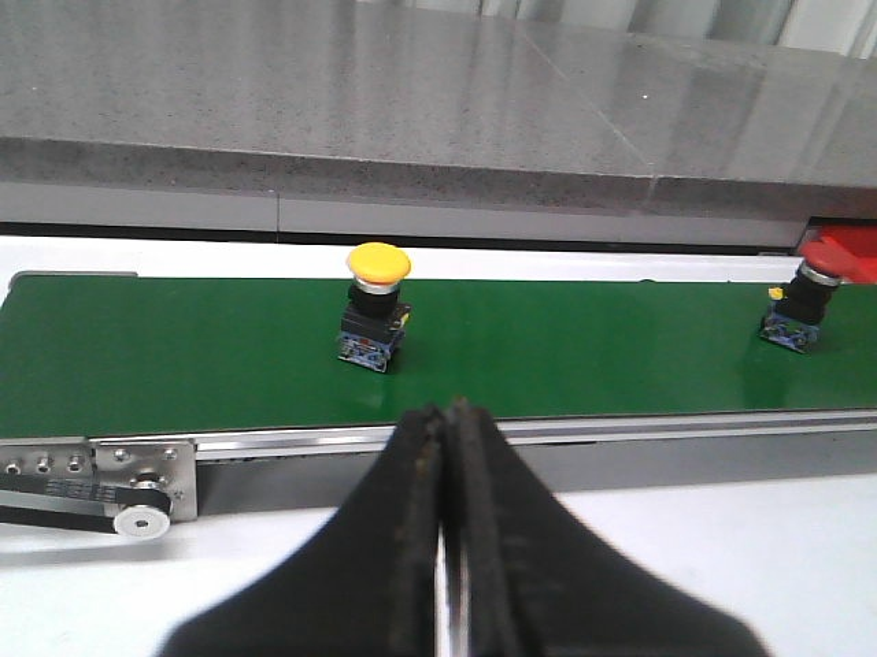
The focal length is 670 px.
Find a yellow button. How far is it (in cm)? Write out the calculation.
Position in the image: (378, 263)
Edge pixels: (348, 263), (410, 263)
Apparent size = 410 - 348 = 62 px
Real size ≈ 3.7 cm
Depth = focal length · real size / apparent size = 670 · 3.7 / 62 = 40.0 cm
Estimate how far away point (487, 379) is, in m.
0.434
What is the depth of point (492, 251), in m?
0.705
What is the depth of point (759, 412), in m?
0.448
